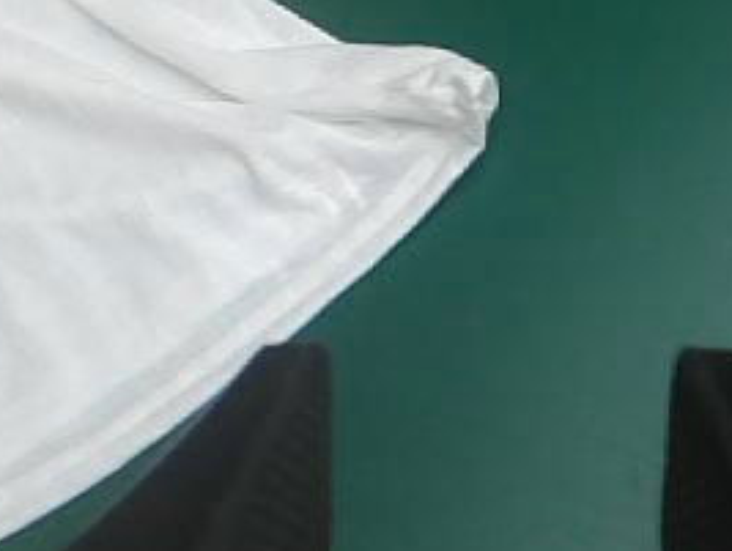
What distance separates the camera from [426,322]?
0.52 meters

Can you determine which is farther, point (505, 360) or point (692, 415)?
point (505, 360)

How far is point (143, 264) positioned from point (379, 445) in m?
0.12

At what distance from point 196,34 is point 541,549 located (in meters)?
0.26

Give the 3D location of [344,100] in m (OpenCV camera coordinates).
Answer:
(-0.009, -0.072, 0.560)

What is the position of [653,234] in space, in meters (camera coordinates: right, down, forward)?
(0.111, -0.015, 0.517)

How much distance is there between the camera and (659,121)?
537 millimetres

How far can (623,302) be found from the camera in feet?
1.66

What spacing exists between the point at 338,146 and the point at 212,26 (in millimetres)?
88

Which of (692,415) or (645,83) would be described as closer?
(692,415)

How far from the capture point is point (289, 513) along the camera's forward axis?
106 mm

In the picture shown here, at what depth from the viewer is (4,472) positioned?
20.35 inches

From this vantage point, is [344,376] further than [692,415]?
Yes

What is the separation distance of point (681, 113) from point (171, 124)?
21.0 centimetres

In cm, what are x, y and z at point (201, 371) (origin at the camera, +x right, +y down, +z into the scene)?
(-6.1, 3.5, 52.2)

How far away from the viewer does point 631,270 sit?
51.2 cm

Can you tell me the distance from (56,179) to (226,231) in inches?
3.04

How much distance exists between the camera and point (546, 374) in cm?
50.0

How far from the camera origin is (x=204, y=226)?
54.7cm

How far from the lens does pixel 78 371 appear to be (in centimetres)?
52.9

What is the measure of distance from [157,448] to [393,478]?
0.09 meters
